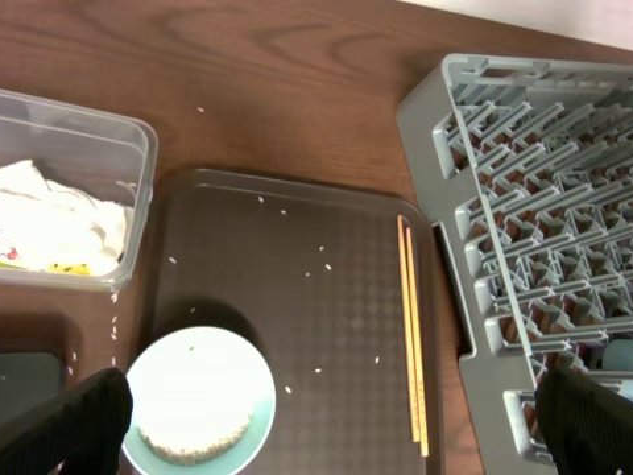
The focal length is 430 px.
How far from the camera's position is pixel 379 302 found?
45.7 cm

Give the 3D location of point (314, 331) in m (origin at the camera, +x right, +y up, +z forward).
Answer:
(-0.001, -0.094, 0.429)

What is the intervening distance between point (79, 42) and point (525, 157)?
51.2cm

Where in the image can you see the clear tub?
(137, 145)

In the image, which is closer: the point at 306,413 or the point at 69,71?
the point at 306,413

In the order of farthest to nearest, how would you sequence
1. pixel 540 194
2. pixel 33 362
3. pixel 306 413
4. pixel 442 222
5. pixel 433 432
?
pixel 540 194
pixel 442 222
pixel 433 432
pixel 306 413
pixel 33 362

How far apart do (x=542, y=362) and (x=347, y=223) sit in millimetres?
274

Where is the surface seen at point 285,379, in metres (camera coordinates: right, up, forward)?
(-0.029, -0.135, 0.408)

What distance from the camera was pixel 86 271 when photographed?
362 mm

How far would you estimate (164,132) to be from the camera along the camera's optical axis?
448mm

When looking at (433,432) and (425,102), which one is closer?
(433,432)

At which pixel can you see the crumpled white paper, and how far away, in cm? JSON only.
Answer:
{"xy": [49, 217], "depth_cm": 35.6}

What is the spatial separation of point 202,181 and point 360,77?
249 millimetres

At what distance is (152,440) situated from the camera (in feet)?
1.156

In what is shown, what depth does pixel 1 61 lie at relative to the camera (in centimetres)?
42.2

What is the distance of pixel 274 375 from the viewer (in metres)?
0.407

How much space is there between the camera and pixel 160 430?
35.7 cm

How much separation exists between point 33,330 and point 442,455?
39.7 centimetres

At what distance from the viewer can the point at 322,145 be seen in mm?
498
